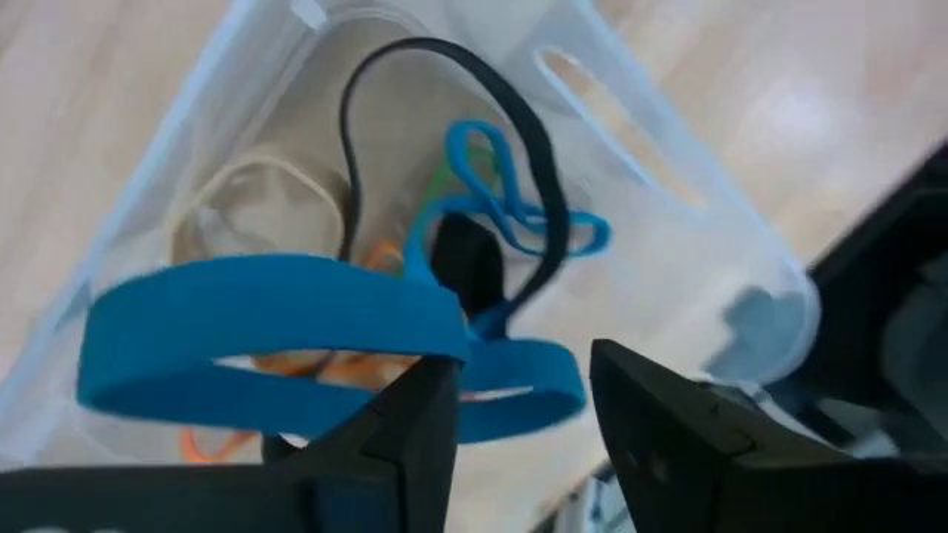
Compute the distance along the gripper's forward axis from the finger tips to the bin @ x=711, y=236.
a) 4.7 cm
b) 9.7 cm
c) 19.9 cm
b
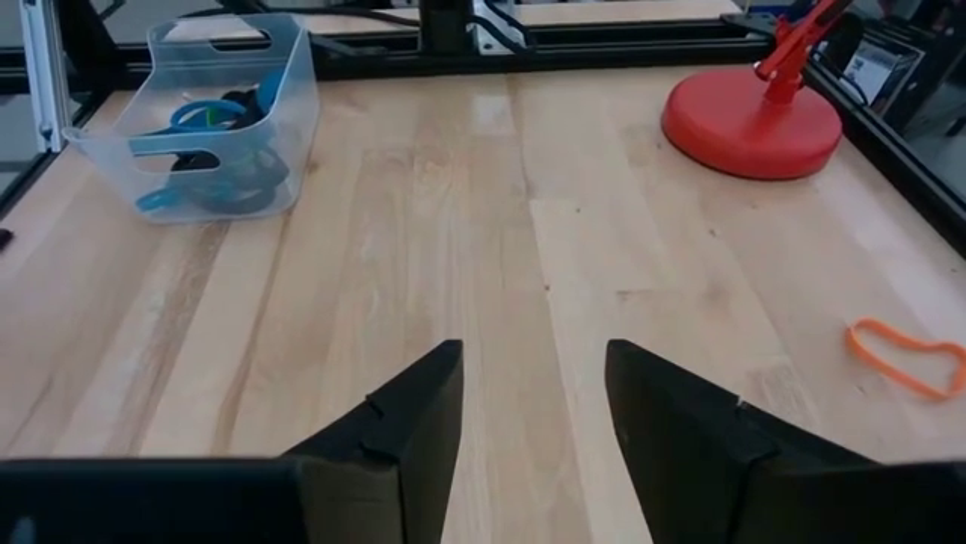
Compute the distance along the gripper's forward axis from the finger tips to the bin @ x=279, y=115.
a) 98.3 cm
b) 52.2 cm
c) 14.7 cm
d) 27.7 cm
d
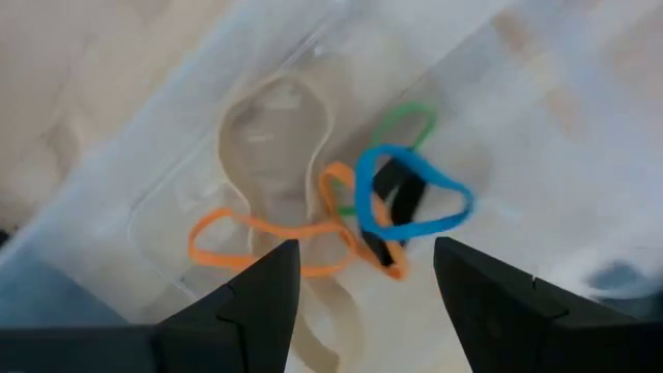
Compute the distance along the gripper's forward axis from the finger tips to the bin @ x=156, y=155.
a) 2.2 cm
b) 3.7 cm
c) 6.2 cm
c
